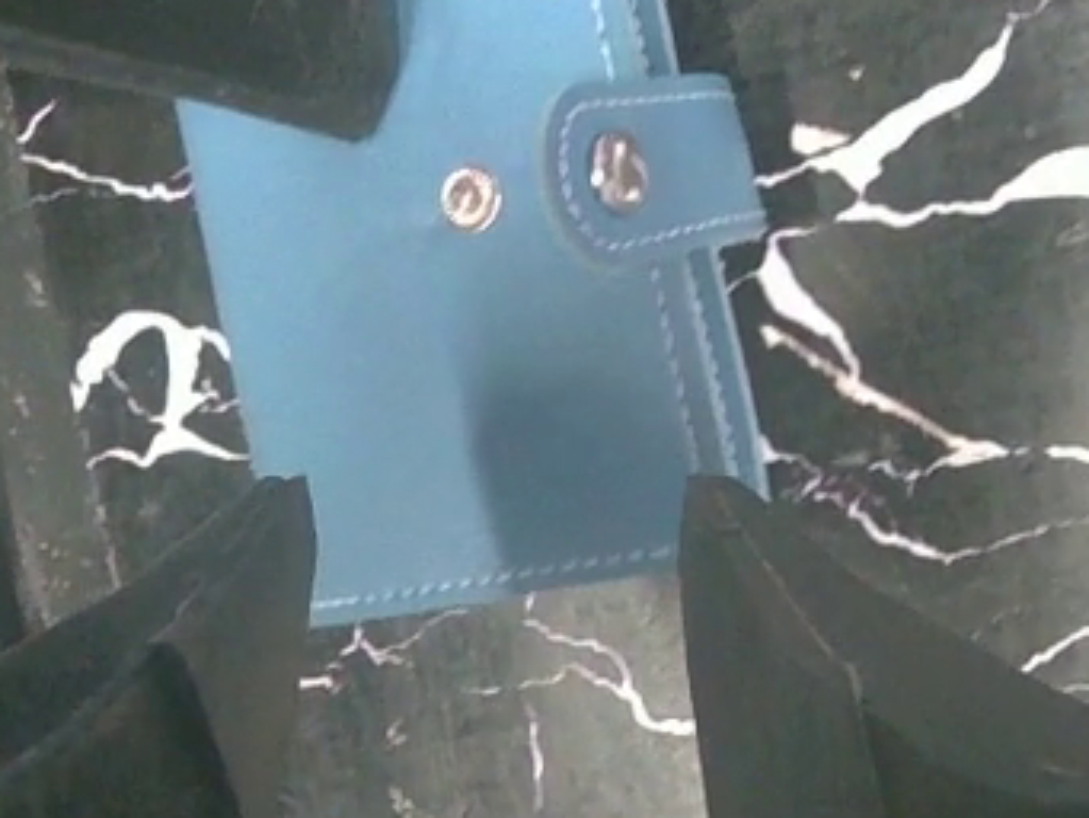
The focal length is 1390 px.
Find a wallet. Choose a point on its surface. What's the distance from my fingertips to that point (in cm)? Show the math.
Where the fingertips would meet: pixel (436, 489), depth ≈ 14.9 cm
Wallet: pixel (474, 311), depth ≈ 18.2 cm
Forward = object depth − fingertip depth = 18.2 − 14.9 = 3.3 cm
Right of the fingertips ≈ 0.3 cm
Down from the fingertips ≈ -1.9 cm
Distance = √(forward² + right² + down²) = √(3.3² + 0.3² + (-1.9)²) = 3.8 cm
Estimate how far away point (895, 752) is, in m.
0.07
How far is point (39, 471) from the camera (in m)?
0.25
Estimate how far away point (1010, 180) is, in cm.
18.5
